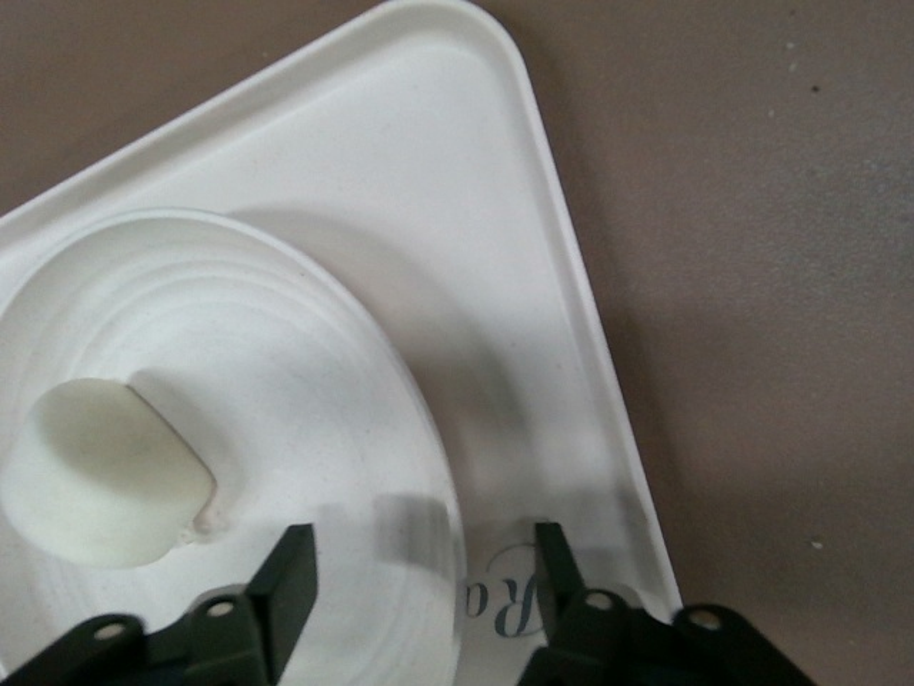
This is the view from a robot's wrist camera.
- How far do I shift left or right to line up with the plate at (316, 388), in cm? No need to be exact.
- Probably 3 cm to the left.
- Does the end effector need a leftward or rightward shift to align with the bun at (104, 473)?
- Left!
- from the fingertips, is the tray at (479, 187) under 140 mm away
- yes
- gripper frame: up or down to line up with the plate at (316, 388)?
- The gripper should go up.
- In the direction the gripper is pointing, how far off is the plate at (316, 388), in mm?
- 16 mm from the fingertips.
